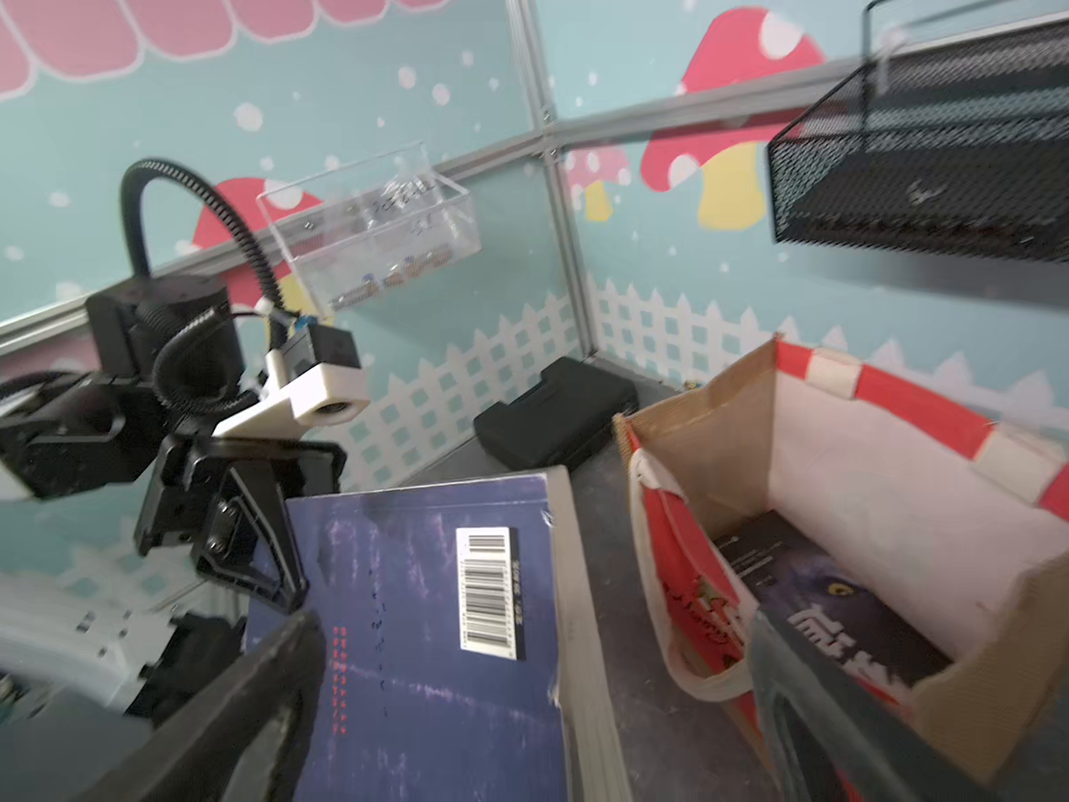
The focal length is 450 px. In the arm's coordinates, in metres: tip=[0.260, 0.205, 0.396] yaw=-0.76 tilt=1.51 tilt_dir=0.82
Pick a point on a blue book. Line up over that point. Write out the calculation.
Blue book: at (465, 703)
Going straight down, the gripper lands at: (586, 772)
Offset right in the picture ≈ -0.040 m
Offset up in the picture ≈ 0.025 m
Picture right, in the arm's axes = (cos(yaw), sin(yaw)) = (cos(-0.76), sin(-0.76)) = (0.725, -0.689)
Picture up, in the arm's axes = (-sin(yaw), cos(yaw)) = (0.689, 0.725)
Move = offset right × picture right + offset up × picture up = -0.040 × (0.725, -0.689) + 0.025 × (0.689, 0.725) = (-0.012, 0.046) m
Goal = tip + move = (0.260, 0.205) + (-0.012, 0.046) = (0.248, 0.251) m
Distance to move = √((-0.012)² + 0.046²) = 0.048 m
Lined up before moving (within 0.02 m)? 0.048 ≥ 0.02, so no
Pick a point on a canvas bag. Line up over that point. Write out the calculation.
Canvas bag: at (951, 505)
Going straight down, the gripper lands at: (586, 772)
Offset right in the picture ≈ 0.258 m
Offset up in the picture ≈ 0.187 m
Picture right, in the arm's axes = (cos(yaw), sin(yaw)) = (cos(-0.76), sin(-0.76)) = (0.725, -0.689)
Picture up, in the arm's axes = (-sin(yaw), cos(yaw)) = (0.689, 0.725)
Move = offset right × picture right + offset up × picture up = 0.258 × (0.725, -0.689) + 0.187 × (0.689, 0.725) = (0.316, -0.042) m
Goal = tip + move = (0.260, 0.205) + (0.316, -0.042) = (0.576, 0.163) m
Distance to move = √(0.316² + (-0.042)²) = 0.319 m
Lined up before moving (within 0.02 m)? 0.319 ≥ 0.02, so no
